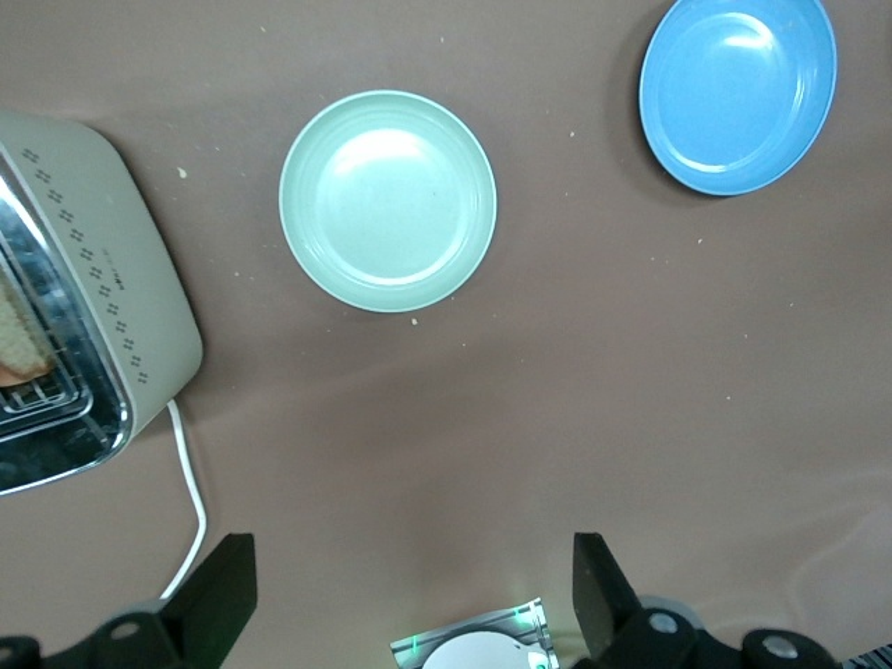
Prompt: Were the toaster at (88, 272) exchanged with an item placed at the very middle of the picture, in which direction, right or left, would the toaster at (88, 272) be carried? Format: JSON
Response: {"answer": "right"}

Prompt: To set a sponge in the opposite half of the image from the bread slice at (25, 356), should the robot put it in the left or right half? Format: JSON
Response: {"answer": "right"}

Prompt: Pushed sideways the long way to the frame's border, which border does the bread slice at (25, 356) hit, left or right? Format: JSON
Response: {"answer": "right"}

